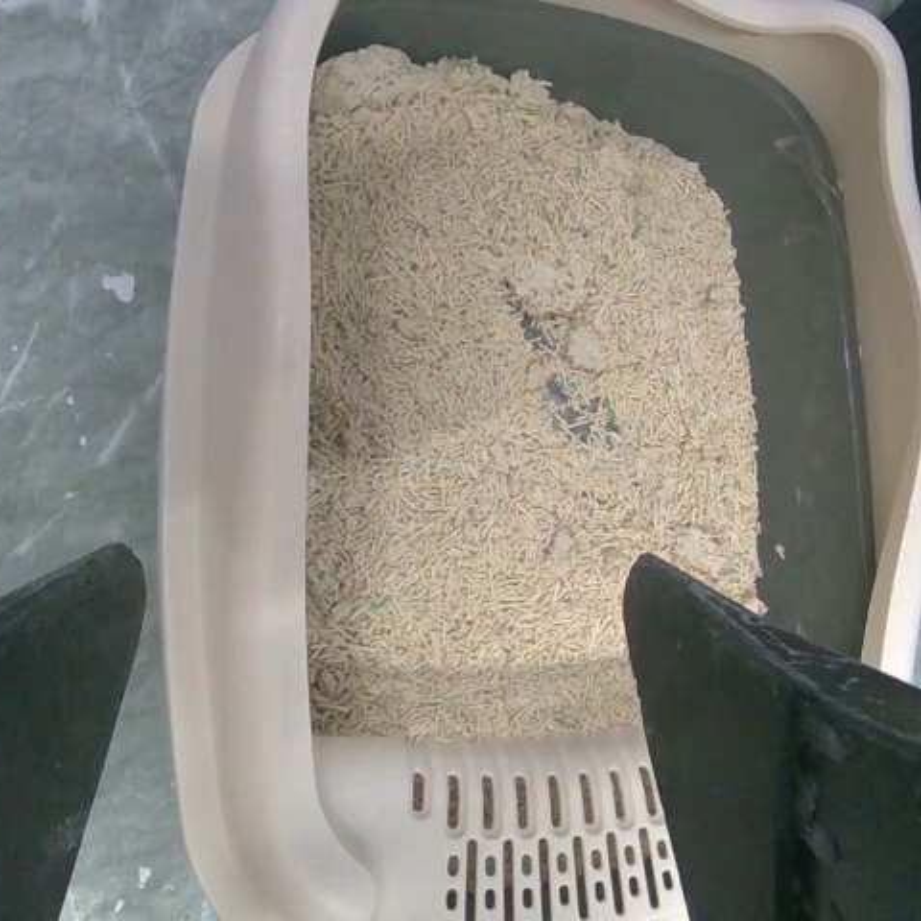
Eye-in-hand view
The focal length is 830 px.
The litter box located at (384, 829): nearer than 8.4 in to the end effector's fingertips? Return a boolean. True
